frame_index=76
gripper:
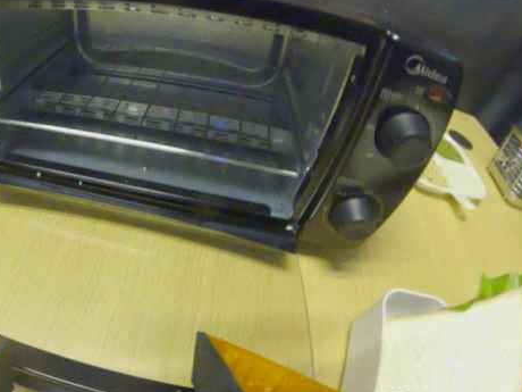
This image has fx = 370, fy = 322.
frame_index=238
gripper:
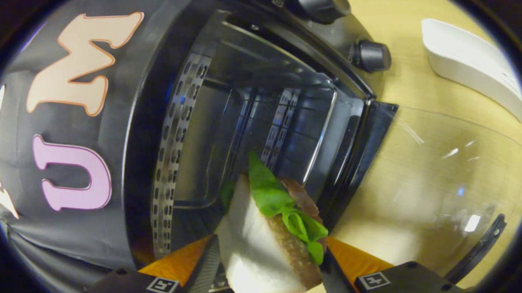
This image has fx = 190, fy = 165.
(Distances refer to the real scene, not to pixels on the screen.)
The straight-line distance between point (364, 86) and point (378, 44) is 4.7 centimeters.
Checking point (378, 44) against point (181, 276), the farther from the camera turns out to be point (378, 44).
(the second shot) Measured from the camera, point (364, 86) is 13.4 centimeters away.
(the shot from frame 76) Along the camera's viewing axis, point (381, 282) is 31.0 centimeters out.
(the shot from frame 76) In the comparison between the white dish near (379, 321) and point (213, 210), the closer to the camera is the white dish near (379, 321).
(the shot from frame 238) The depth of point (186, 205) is 31.4 centimeters.
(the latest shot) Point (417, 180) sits 12.8 centimeters from the camera.
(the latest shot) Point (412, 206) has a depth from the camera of 12.5 centimeters.
